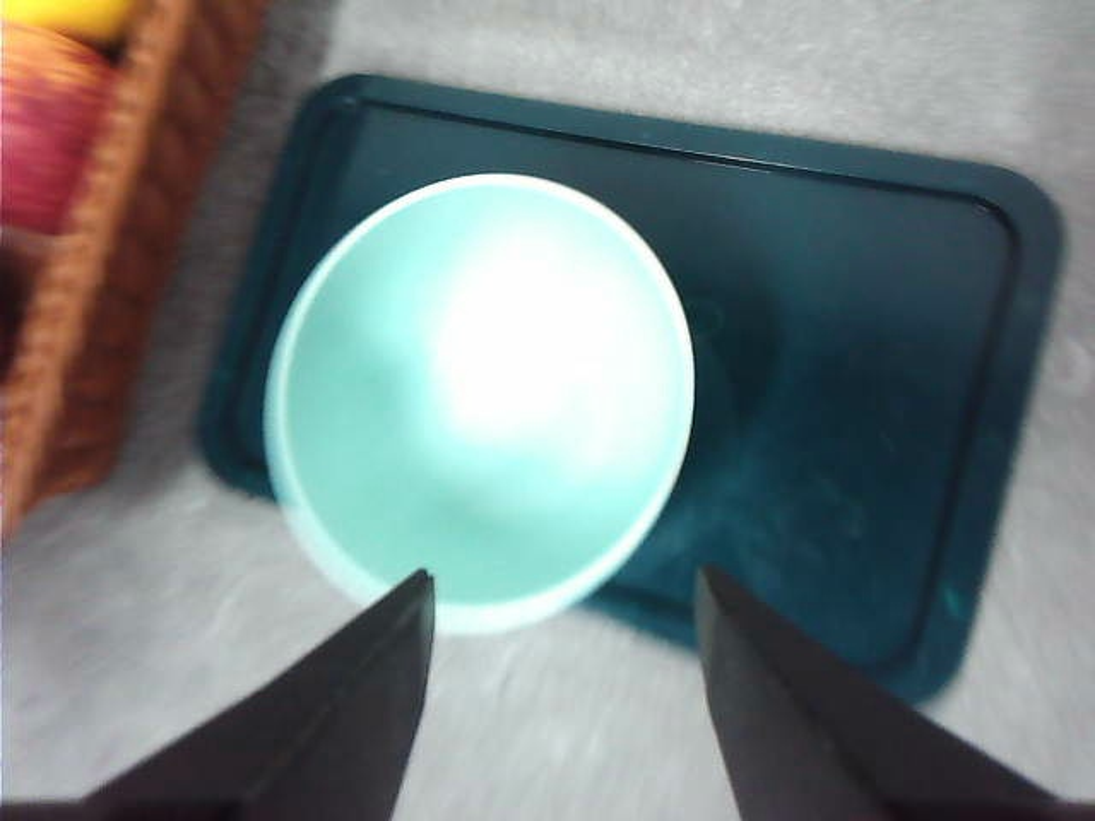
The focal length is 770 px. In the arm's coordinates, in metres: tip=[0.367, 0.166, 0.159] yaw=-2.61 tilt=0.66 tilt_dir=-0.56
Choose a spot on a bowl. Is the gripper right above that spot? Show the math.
Bowl: at (481, 394)
Where the gripper would land: (696, 583)
Error right in the picture ≈ -0.071 m
Error up in the picture ≈ 0.063 m
Picture right, in the arm's axes = (cos(yaw), sin(yaw)) = (cos(-2.61), sin(-2.61)) = (-0.862, -0.507)
Picture up, in the arm's axes = (-sin(yaw), cos(yaw)) = (0.507, -0.862)
Move = error right × picture right + error up × picture up = -0.071 × (-0.862, -0.507) + 0.063 × (0.507, -0.862) = (0.093, -0.018) m
Target = tip + move = (0.367, 0.166) + (0.093, -0.018) = (0.460, 0.148) m
Length of the move = √(0.093² + (-0.018)²) = 0.095 m
Lined up (within 0.02 m)? 0.095 ≥ 0.02, so no
